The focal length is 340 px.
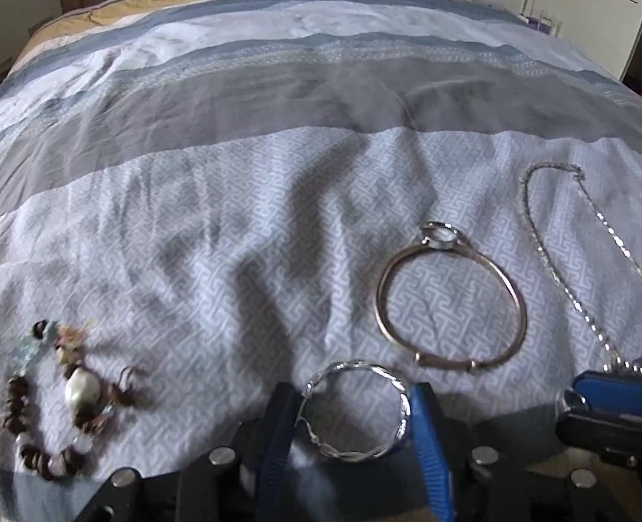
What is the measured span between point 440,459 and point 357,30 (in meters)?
0.488

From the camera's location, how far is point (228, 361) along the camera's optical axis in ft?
0.380

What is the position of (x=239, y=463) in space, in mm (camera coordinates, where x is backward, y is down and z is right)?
(-72, 49, -21)

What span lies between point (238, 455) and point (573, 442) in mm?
122

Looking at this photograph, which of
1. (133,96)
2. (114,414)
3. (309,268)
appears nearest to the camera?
(114,414)

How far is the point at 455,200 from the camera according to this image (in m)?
0.176

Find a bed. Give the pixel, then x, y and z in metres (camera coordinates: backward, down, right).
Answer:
(247, 205), at (-0.165, -0.028, -0.036)

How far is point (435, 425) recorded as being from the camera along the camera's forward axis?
84 millimetres

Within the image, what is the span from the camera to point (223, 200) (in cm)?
16.8

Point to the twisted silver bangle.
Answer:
[356,411]

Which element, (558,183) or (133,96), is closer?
(558,183)

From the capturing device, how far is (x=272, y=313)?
0.130 meters

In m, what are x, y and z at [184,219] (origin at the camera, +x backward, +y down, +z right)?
(-0.159, -0.022, -0.067)

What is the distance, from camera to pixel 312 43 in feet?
1.141

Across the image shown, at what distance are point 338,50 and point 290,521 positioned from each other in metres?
0.396

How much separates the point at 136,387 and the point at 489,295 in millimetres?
151

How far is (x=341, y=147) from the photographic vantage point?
7.78 inches

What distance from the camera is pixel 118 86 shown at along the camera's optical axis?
0.305 metres

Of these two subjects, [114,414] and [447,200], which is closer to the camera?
[114,414]
